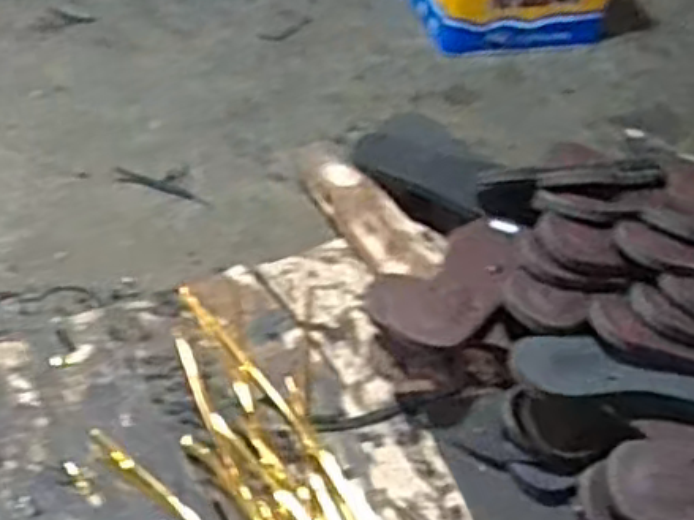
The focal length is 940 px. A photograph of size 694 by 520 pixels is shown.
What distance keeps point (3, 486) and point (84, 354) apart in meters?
0.155

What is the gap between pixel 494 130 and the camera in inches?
46.75

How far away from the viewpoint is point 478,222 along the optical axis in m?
0.989

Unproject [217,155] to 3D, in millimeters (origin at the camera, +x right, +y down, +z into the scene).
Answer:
(-159, -122, 1122)

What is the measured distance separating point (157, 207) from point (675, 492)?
59.4cm

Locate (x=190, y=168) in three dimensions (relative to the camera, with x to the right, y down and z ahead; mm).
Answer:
(-187, -105, 1098)

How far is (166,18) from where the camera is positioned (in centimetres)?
132.4

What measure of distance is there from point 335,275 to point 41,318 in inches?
11.93

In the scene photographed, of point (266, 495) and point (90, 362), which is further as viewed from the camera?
point (90, 362)

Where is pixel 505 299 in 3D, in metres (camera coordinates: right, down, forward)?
(0.137, 0.037, 0.844)

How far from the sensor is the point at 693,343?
0.824 meters

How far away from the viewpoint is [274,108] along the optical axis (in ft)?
3.952

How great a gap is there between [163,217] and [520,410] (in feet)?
1.450

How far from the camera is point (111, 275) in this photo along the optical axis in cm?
96.3

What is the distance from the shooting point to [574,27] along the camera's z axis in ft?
4.372

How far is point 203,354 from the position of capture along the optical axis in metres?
0.893

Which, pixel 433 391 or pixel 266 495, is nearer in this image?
pixel 266 495

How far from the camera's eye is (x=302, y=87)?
4.076 feet

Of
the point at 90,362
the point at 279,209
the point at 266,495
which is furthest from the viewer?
the point at 279,209

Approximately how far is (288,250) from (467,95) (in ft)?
1.239

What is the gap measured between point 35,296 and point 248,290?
0.715 feet

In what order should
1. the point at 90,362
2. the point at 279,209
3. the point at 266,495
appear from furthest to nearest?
1. the point at 279,209
2. the point at 90,362
3. the point at 266,495
